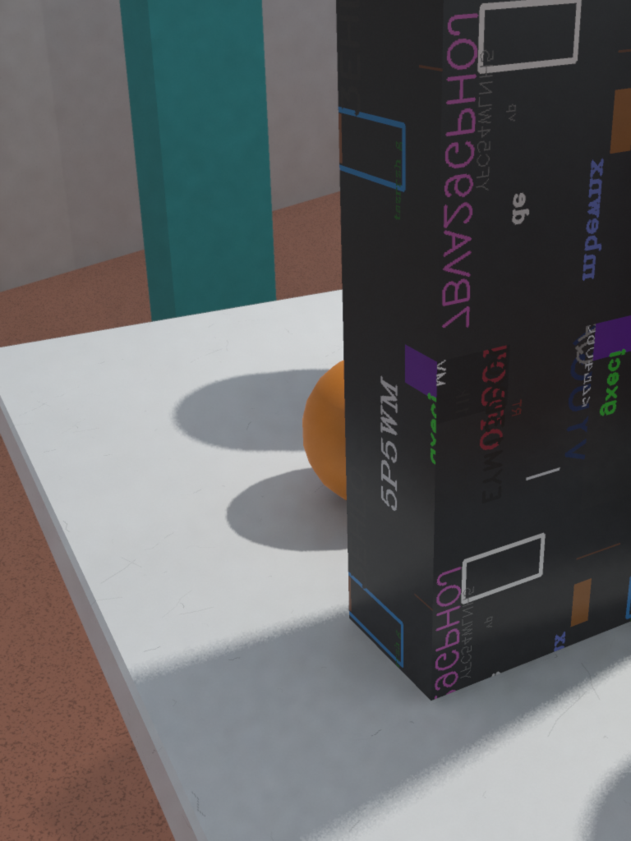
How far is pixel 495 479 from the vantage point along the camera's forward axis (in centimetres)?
31.7

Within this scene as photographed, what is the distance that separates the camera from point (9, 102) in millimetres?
3665

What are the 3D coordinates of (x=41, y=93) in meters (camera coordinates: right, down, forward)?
(-0.954, -1.139, 3.750)

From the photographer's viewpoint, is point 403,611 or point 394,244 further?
point 403,611

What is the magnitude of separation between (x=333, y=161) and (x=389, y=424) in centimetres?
484.6

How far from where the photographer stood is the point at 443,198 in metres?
0.27

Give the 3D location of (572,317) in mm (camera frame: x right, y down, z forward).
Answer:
(73, -30, 308)

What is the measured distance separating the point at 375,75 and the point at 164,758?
8.06 inches

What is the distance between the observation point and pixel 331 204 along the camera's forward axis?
4.86m

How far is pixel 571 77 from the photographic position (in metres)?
0.28

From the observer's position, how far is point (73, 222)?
3.99 m

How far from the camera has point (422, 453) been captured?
30.8cm

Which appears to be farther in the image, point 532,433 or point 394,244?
point 532,433

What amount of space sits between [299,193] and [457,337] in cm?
471.1

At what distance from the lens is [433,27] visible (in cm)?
25.8

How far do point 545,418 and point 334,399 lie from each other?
123 mm

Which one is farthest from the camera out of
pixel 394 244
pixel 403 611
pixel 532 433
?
pixel 403 611

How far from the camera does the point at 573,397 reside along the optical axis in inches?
12.62

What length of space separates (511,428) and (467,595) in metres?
0.06

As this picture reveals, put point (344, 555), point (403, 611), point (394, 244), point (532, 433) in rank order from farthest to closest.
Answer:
1. point (344, 555)
2. point (403, 611)
3. point (532, 433)
4. point (394, 244)

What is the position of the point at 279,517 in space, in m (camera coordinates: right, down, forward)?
(-0.015, 0.040, 0.448)

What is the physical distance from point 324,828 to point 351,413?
0.12 meters
